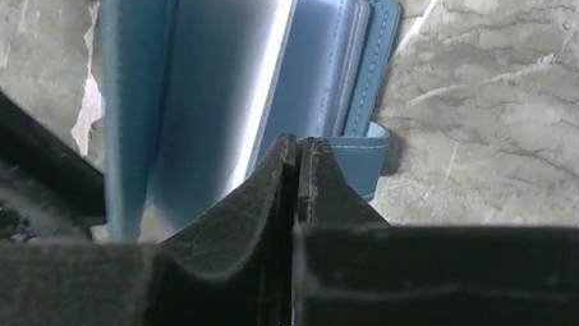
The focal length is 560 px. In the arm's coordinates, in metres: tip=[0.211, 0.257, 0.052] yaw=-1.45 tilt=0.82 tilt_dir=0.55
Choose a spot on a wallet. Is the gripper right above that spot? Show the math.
Wallet: at (247, 44)
Spot straight below the gripper: (357, 124)
Error right in the image ≈ -0.030 m
Error up in the image ≈ 0.028 m
Image right, in the arm's axes = (cos(yaw), sin(yaw)) = (cos(-1.45), sin(-1.45)) = (0.121, -0.993)
Image up, in the arm's axes = (-sin(yaw), cos(yaw)) = (0.993, 0.121)
Move = error right · image right + error up · image up = -0.030 · (0.121, -0.993) + 0.028 · (0.993, 0.121) = (0.024, 0.033) m
Goal = tip + move = (0.211, 0.257) + (0.024, 0.033) = (0.235, 0.290) m
Distance to move = √(0.024² + 0.033²) = 0.041 m
Lined up (within 0.02 m)? 0.041 ≥ 0.02, so no
